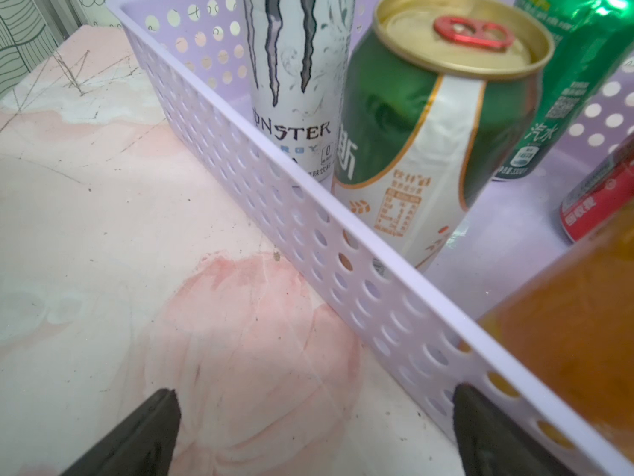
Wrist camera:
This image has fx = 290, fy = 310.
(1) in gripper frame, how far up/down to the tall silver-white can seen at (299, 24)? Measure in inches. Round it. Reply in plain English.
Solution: For the arm to point straight at the tall silver-white can seen at (299, 24), its up/down shift in the gripper frame is 4in up.
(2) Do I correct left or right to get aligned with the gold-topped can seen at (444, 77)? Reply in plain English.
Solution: From what I can see, right.
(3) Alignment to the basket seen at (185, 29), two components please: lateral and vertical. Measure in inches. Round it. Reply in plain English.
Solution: Move 4in left and 5in up to align with the basket.
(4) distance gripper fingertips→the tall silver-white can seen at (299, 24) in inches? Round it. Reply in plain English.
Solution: That's about 6in.
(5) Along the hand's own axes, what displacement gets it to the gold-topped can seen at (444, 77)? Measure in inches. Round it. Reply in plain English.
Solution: The fingertips will meet the gold-topped can seen at (444, 77) after a gripper-frame move of 1in right, 4in up and 1in forward.
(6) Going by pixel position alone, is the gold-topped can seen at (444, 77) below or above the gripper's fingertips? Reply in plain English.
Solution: In the shot, the gold-topped can seen at (444, 77) is above the gripper's fingertips.
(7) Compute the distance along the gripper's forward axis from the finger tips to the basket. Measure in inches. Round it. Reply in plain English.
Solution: Roughly 7in ahead of the tips.
